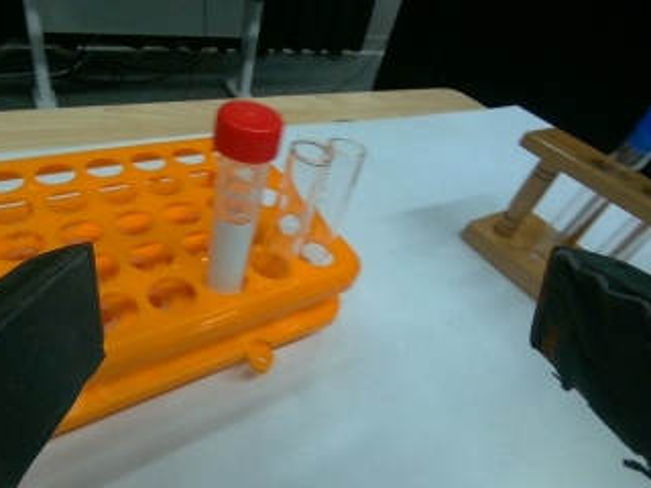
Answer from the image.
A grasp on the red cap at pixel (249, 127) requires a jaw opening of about 0.7 inches.
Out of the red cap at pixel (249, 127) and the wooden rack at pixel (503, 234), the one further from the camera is the wooden rack.
